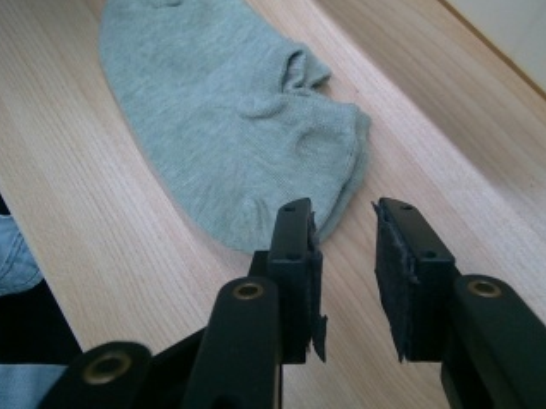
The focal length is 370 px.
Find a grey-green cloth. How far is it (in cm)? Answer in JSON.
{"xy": [251, 145], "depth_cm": 16.5}
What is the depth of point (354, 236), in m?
0.153
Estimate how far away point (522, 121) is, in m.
0.157
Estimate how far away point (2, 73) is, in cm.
18.7
